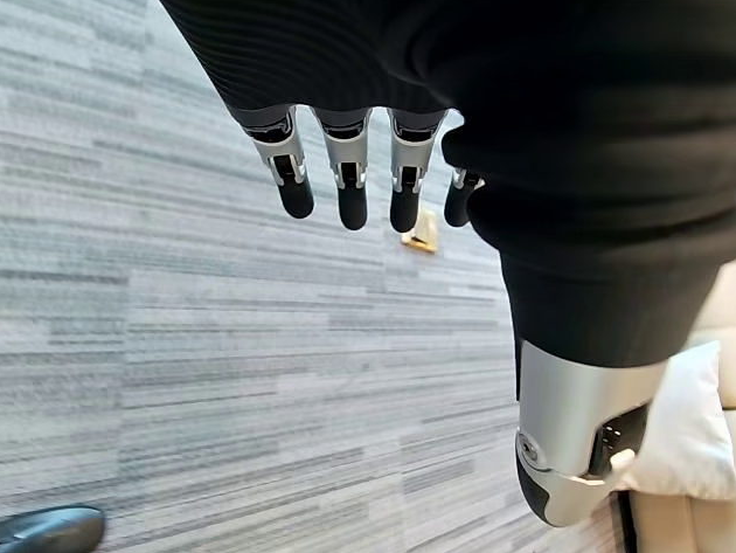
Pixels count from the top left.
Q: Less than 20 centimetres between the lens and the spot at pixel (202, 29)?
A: Yes.
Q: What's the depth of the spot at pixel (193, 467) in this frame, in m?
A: 0.522 metres or so.
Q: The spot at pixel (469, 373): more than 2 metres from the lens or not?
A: No.
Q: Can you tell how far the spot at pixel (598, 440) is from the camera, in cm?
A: It's roughly 6.2 centimetres from the lens.
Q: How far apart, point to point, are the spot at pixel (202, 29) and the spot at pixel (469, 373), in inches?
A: It's about 35.2 inches.
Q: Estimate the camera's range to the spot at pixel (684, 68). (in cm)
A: 4.1 centimetres.
